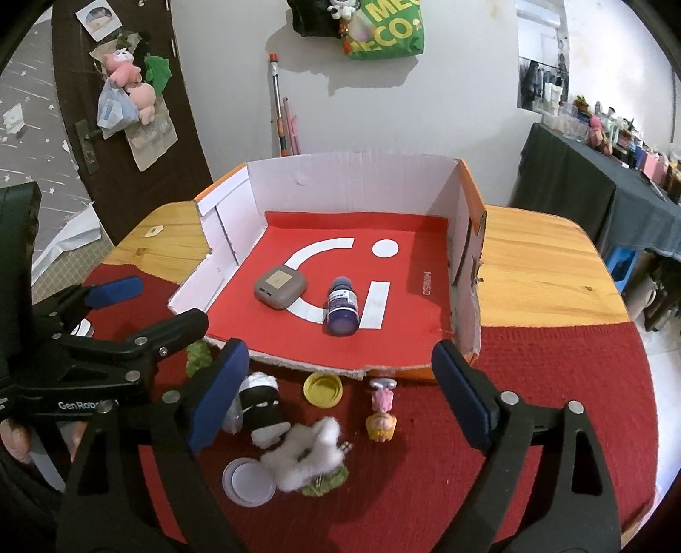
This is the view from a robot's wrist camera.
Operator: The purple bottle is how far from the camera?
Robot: 8.8 inches
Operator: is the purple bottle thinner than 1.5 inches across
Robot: yes
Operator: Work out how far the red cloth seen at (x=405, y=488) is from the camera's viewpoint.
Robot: 5.3 inches
